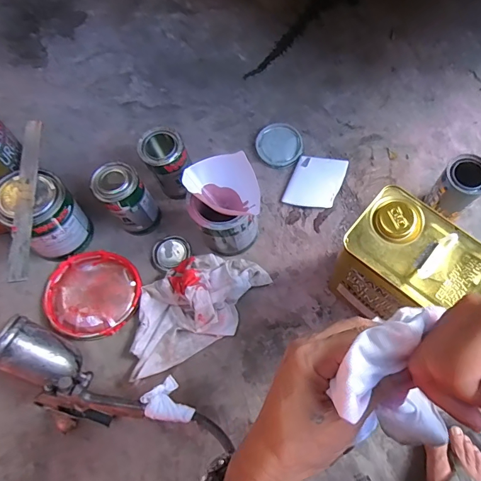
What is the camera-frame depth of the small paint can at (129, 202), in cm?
65.0
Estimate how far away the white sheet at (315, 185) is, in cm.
73.6
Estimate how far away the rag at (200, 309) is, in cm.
62.5
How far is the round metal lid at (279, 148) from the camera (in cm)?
75.9
